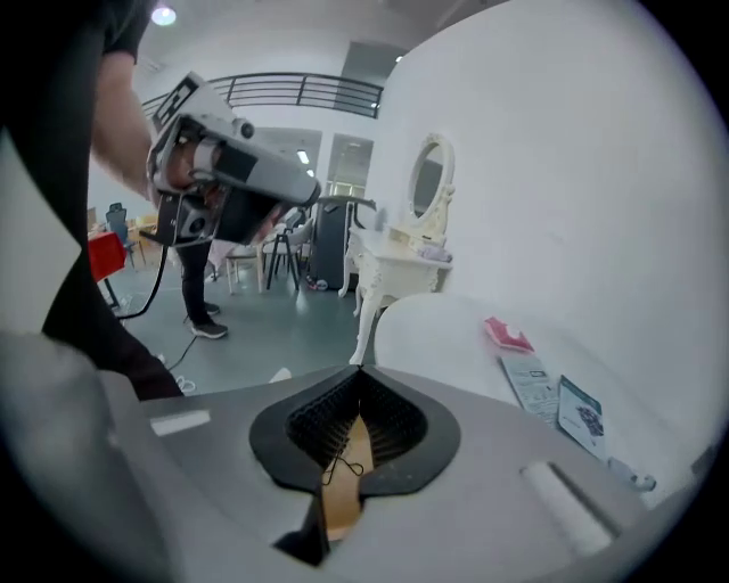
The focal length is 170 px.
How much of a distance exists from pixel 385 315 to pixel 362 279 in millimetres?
675

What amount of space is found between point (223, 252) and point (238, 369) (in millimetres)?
1433

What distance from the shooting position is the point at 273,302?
1607 millimetres

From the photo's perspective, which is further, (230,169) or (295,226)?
(295,226)

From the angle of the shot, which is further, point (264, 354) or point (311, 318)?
point (311, 318)

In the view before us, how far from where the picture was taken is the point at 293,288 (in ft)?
6.382

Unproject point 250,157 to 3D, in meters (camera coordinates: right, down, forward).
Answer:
(-0.076, -0.085, 0.085)

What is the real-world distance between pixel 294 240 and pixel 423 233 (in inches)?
53.97

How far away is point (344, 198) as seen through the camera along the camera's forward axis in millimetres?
1650

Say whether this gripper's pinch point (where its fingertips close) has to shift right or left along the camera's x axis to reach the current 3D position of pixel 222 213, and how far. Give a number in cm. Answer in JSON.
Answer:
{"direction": "left", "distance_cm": 12.4}

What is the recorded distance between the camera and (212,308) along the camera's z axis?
48.80 inches

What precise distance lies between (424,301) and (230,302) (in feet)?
5.942

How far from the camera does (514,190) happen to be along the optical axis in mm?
501

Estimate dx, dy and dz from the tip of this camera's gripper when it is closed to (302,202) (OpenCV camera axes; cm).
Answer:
(-3.8, -11.4, 0.6)

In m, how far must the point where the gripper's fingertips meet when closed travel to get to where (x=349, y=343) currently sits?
1.245

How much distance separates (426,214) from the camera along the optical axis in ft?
3.439

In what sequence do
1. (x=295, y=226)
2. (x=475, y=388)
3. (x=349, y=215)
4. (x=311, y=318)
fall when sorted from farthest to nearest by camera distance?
(x=295, y=226) > (x=349, y=215) > (x=311, y=318) > (x=475, y=388)

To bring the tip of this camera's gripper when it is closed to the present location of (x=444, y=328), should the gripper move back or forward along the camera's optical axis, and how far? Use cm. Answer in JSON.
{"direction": "forward", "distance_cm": 21.2}

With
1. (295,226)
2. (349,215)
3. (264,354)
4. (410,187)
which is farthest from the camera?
(295,226)

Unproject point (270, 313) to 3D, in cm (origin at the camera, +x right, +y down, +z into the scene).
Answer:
(-85.3, 24.6, 143.5)

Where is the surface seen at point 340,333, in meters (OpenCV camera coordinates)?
(-0.203, 0.383, 1.377)

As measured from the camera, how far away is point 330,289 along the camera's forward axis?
2.046m

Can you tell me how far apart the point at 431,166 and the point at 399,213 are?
497mm

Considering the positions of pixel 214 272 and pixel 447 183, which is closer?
pixel 447 183

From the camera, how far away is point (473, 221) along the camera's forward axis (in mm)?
732

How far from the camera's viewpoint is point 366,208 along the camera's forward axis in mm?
1804

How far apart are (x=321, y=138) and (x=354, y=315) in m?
3.488
